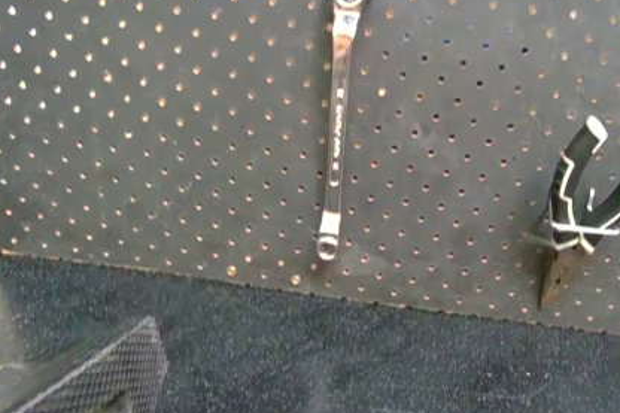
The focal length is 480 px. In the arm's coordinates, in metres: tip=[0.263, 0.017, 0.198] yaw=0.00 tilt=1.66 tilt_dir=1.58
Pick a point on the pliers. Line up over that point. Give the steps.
Pliers: pixel (583, 222)
Where the gripper would land: below the picture
Offset right in the picture ≈ 0.132 m
Offset up in the picture ≈ 0.220 m
Picture right, in the arm's axes = (cos(yaw), sin(yaw)) = (cos(0.00), sin(0.00)) = (1.000, 0.000)
Picture up, in the arm's axes = (-sin(yaw), cos(yaw)) = (0.000, 1.000)
Move = offset right · picture right + offset up · picture up = 0.132 · (1.000, 0.000) + 0.220 · (0.000, 1.000) = (0.132, 0.220) m
Target = tip + move = (0.263, 0.017) + (0.132, 0.220) = (0.395, 0.237) m
Distance to move = √(0.132² + 0.220²) = 0.257 m
Already lined up (within 0.02 m)? 0.257 ≥ 0.02, so no
